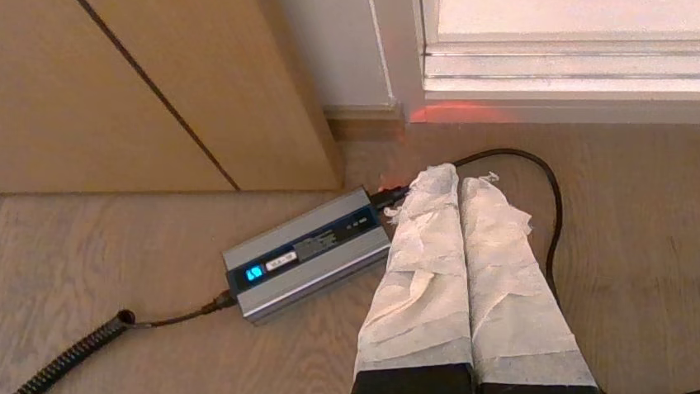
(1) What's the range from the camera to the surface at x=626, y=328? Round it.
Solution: 27in
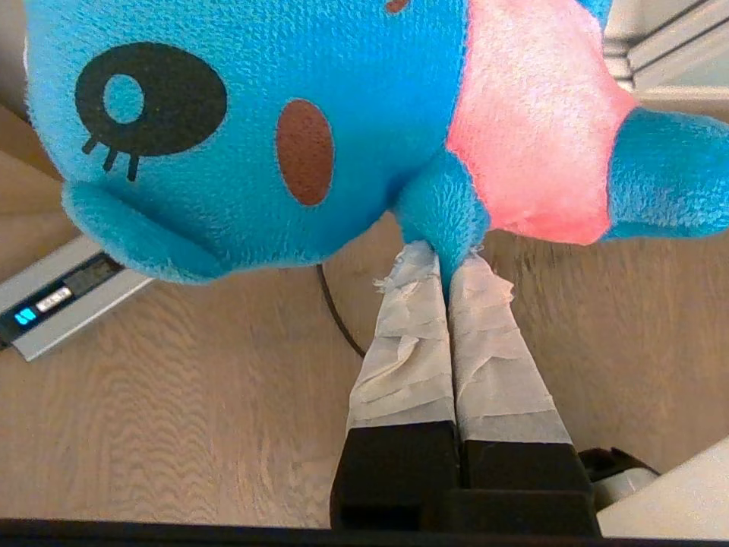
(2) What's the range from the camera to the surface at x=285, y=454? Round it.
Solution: 31in
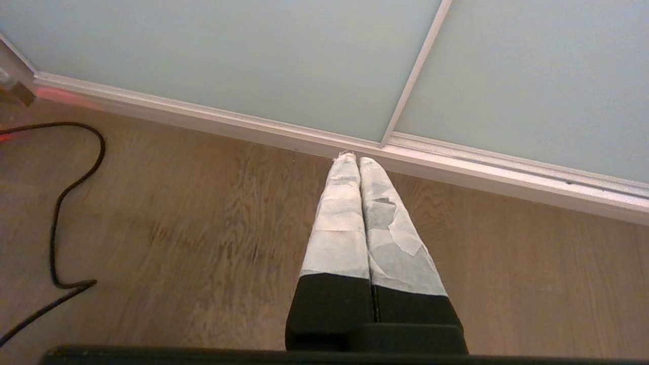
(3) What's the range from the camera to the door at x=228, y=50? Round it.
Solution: 24in
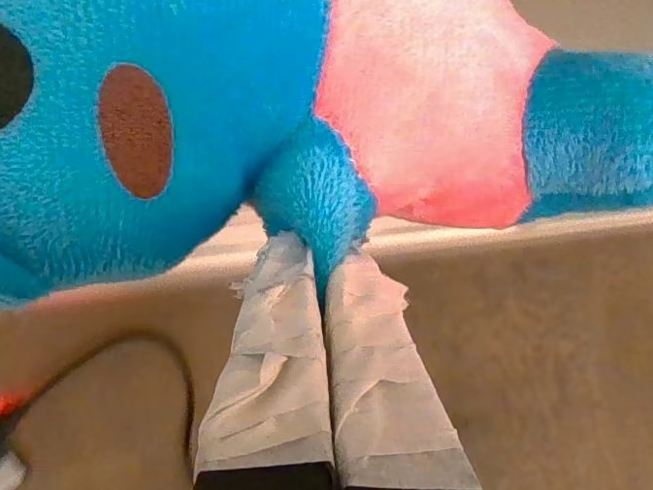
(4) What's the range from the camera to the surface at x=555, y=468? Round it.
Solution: 42in
